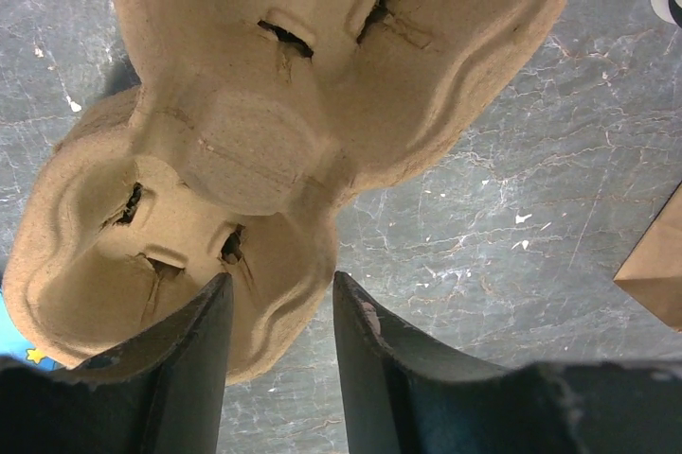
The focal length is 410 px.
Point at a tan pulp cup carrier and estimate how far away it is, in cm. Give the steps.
Position in the image: (304, 98)
Opposite edges: (121, 25), (340, 207)
Apparent size = √((340 − 121)² + (207 − 25)²) = 285 px
Real size ≈ 8.0 cm
Distance from the camera = focal length × real size / apparent size = 410 × 8.0 / 285 = 11.5 cm
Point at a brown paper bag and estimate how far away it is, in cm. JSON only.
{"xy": [650, 273], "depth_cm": 29.9}
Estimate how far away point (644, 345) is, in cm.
38.7
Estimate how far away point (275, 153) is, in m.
0.12
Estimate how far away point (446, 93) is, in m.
0.12
